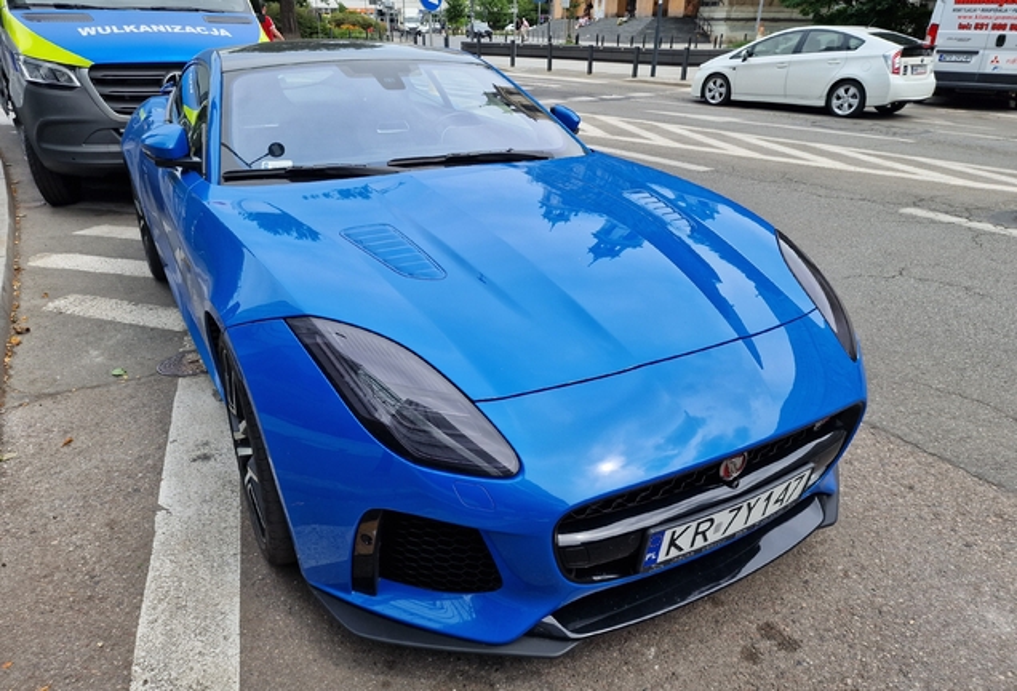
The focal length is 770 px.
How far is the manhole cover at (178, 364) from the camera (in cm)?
363.3
